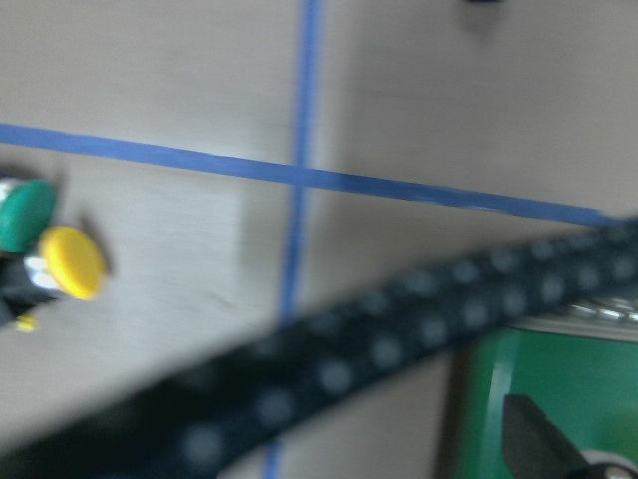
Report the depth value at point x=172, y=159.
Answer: Approximately 248 mm
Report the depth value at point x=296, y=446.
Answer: Approximately 283 mm
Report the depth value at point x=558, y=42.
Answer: Approximately 252 mm
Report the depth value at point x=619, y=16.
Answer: Approximately 252 mm
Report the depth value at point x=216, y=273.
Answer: Approximately 261 mm
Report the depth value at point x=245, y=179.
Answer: Approximately 253 mm
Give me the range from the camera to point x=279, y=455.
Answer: Approximately 284 mm
